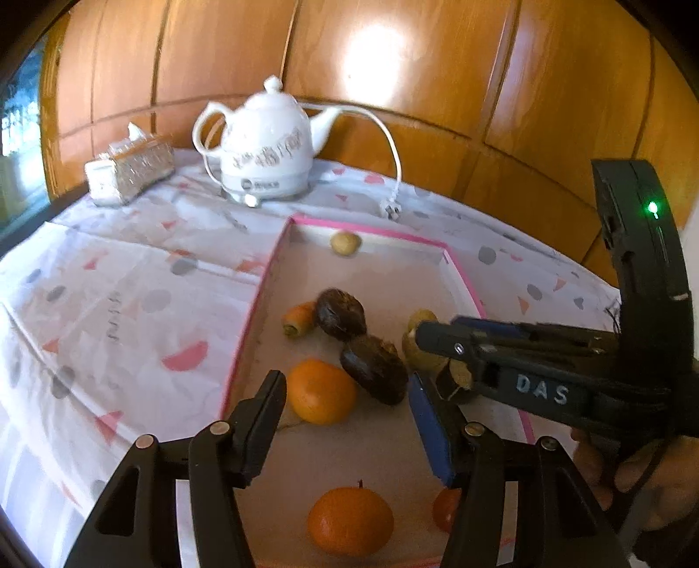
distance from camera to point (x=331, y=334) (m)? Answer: The camera is 0.182 m from point (x=331, y=334).
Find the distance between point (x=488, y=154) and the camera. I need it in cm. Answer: About 40.3 cm.
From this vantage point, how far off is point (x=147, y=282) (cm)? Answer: Roughly 21.1 cm from the viewpoint.
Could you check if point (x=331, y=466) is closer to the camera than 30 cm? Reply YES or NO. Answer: YES
